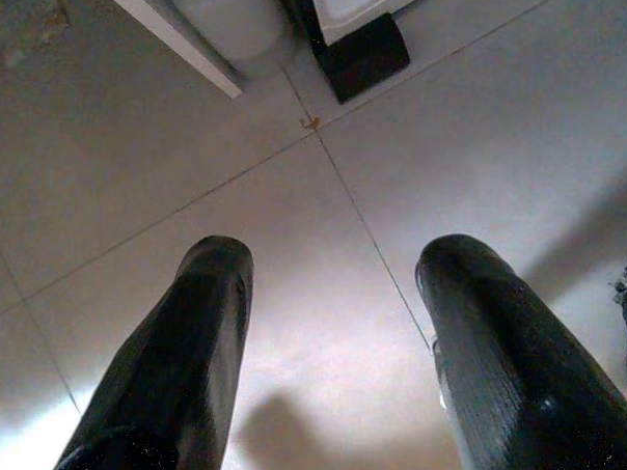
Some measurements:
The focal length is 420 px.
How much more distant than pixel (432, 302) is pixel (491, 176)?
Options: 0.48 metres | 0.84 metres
0.48 metres
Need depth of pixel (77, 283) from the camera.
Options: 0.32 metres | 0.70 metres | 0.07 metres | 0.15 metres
0.70 metres
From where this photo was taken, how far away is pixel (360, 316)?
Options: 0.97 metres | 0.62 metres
0.62 metres
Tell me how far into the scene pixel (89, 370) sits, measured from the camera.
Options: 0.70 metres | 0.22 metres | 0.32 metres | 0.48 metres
0.70 metres
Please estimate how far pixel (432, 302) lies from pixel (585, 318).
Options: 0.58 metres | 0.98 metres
0.58 metres
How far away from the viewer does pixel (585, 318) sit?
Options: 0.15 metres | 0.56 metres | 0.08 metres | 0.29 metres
0.56 metres
